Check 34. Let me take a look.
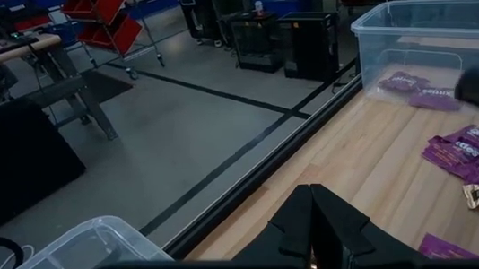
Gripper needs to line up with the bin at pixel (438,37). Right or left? right
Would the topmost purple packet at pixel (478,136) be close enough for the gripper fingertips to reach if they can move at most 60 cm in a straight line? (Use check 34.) yes
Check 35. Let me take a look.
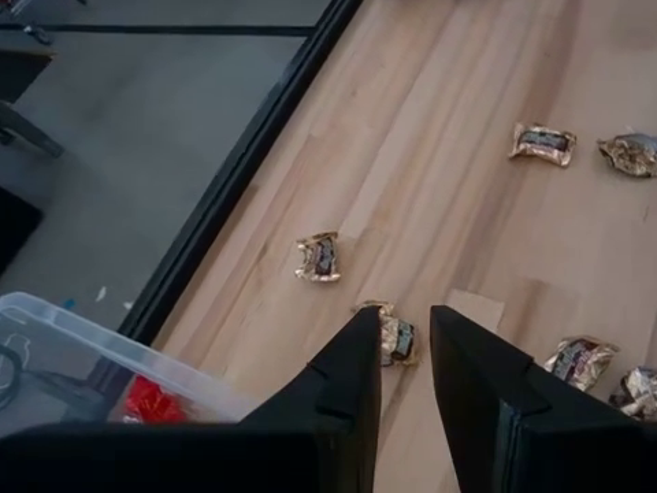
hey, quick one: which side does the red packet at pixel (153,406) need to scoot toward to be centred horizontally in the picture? right
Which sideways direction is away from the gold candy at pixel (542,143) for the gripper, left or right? left
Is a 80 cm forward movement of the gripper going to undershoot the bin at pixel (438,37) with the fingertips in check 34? no
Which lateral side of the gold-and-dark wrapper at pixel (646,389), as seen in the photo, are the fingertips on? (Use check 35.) left
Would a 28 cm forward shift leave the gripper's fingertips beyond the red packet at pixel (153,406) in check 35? yes
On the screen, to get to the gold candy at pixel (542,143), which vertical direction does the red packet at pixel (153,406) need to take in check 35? up
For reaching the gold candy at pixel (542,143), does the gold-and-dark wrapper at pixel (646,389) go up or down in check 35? up
